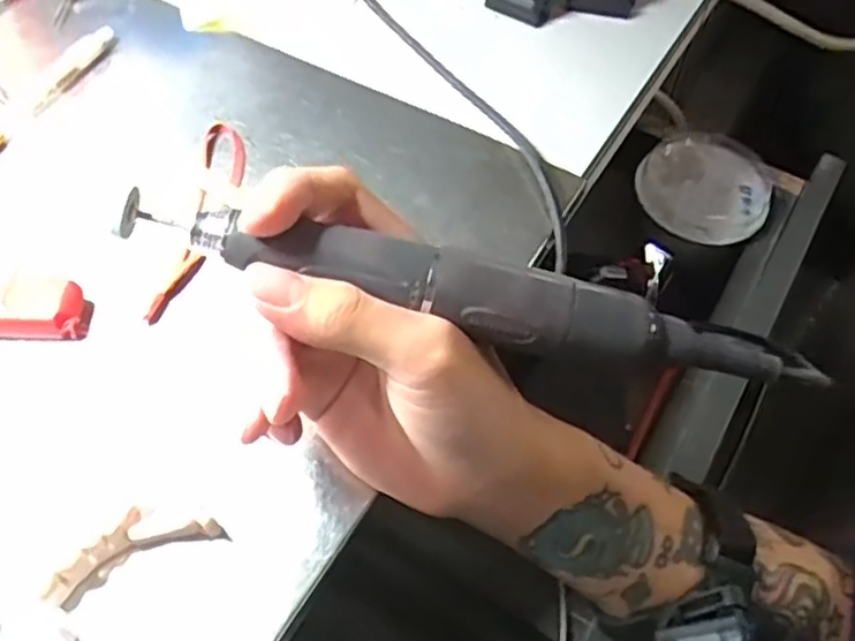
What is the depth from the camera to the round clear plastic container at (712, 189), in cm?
51.4
